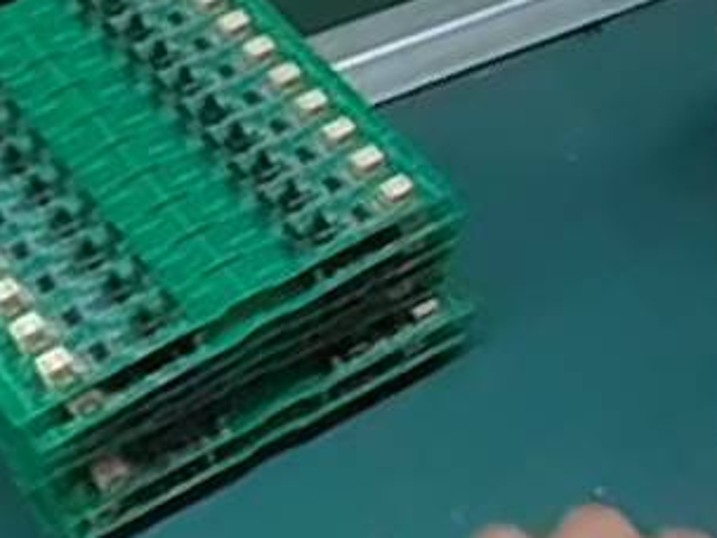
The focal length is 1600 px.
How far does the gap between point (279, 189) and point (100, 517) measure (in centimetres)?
10.4

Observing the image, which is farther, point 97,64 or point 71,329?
point 97,64

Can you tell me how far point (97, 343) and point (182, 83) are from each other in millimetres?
94

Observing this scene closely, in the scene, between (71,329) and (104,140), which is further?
(104,140)

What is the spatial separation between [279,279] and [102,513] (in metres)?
0.084

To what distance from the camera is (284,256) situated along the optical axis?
43.6cm

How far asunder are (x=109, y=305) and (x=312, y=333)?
64 millimetres

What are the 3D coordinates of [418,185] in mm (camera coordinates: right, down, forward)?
(17, -23, 452)

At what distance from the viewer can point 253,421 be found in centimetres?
46.9

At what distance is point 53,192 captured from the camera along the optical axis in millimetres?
451

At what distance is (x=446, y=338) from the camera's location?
0.496 m

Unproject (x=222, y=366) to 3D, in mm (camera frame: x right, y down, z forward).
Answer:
(-37, 27, 448)

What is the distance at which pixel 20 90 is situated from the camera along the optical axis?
48.2 centimetres

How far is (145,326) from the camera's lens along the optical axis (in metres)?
0.422

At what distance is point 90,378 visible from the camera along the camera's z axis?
415mm

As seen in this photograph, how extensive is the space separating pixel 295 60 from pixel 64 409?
0.128 metres

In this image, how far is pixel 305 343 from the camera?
465 millimetres

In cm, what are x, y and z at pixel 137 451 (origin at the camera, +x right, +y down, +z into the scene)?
(-6.0, 5.1, 45.1)

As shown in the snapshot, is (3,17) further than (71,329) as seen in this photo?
Yes

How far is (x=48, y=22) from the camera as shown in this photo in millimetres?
496

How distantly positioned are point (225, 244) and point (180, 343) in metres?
0.032
